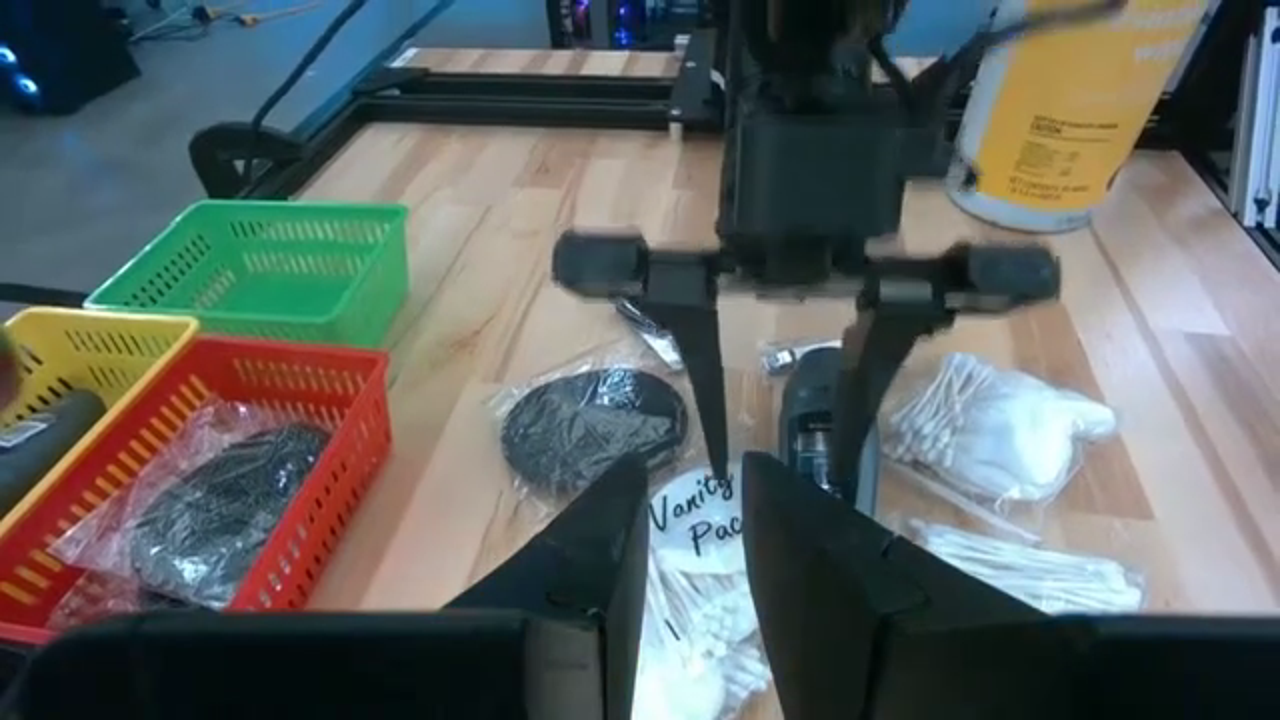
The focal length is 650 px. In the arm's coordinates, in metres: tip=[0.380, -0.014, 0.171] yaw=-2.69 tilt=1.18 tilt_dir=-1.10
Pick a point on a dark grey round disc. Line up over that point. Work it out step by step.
Dark grey round disc: pixel (591, 425)
Spot straight below the gripper: below the image
Error right in the image ≈ -0.047 m
Error up in the image ≈ 0.164 m
Image right, in the arm's axes = (cos(yaw), sin(yaw)) = (cos(-2.69), sin(-2.69)) = (-0.900, -0.436)
Image up, in the arm's axes = (-sin(yaw), cos(yaw)) = (0.436, -0.900)
Move = error right × image right + error up × image up = -0.047 × (-0.900, -0.436) + 0.164 × (0.436, -0.900) = (0.114, -0.127) m
New position = tip + move = (0.380, -0.014) + (0.114, -0.127) = (0.494, -0.141) m
Length of the move = √(0.114² + (-0.127)²) = 0.171 m
Lined up to begin with (within 0.02 m)? 0.171 ≥ 0.02, so no
